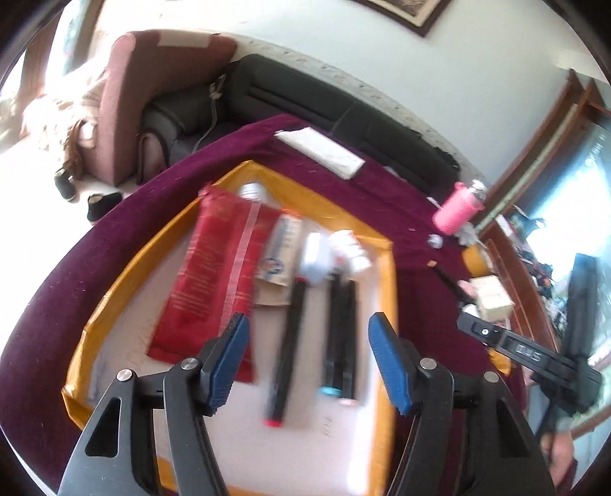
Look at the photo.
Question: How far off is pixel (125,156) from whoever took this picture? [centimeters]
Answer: 89.4 cm

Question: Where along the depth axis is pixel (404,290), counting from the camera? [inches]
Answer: 12.9 in

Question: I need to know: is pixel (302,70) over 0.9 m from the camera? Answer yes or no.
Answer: yes

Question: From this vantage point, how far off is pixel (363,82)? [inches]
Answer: 48.6 in

